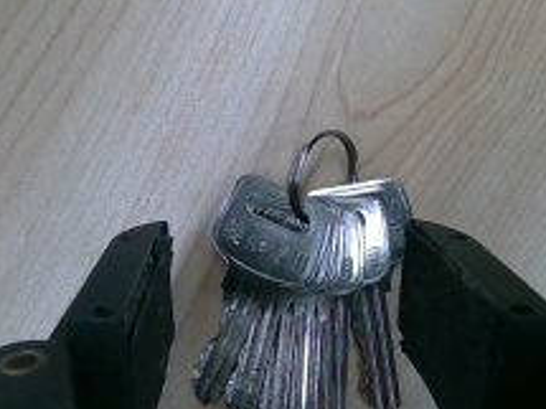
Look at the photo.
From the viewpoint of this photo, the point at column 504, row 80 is 12.7 centimeters away.
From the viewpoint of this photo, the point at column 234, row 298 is 12.1 centimeters away.
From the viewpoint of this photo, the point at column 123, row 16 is 12.4 centimeters away.
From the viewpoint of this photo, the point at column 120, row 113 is 12.3 centimeters away.
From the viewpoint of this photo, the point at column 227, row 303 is 12.1 centimeters away.
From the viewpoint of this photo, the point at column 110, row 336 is 6.8 centimeters away.
